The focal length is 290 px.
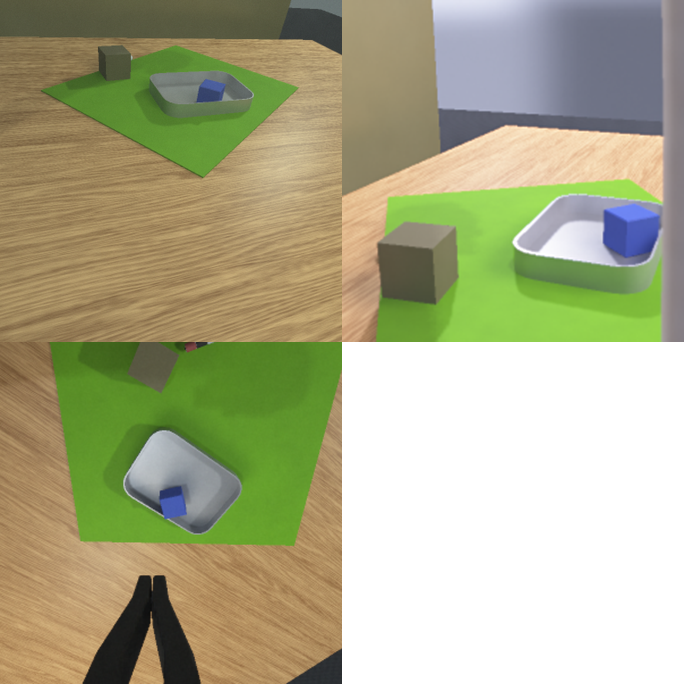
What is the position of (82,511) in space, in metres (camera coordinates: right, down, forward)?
(-0.154, -0.002, 0.494)

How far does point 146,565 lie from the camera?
1.804ft

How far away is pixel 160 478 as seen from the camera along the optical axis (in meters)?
0.47

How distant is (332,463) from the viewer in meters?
0.46

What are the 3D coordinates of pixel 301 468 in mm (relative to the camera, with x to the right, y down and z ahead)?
(204, -69, 462)

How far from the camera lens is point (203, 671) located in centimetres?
69.3

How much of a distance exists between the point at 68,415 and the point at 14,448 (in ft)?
0.35

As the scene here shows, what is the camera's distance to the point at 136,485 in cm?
47.0

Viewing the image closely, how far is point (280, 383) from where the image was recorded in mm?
407

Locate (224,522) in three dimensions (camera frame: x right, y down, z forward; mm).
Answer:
(92, 18, 505)

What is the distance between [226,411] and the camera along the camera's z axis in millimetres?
423

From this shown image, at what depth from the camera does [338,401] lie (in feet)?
1.38

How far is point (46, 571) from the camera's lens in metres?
0.56
